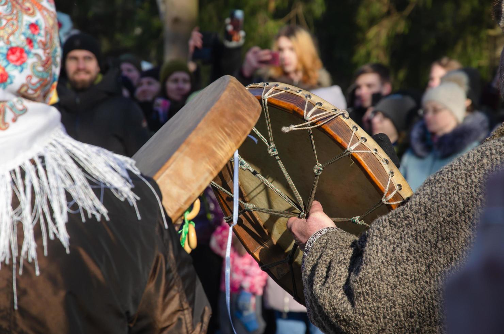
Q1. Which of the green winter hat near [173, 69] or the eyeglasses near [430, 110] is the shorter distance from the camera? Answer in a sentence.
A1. The nearer one is the eyeglasses.

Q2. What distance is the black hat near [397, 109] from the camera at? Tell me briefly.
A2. 13.8ft.

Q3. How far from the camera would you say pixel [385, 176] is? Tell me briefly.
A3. About 8.3ft from the camera.

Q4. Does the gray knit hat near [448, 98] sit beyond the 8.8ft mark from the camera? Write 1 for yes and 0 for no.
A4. 1

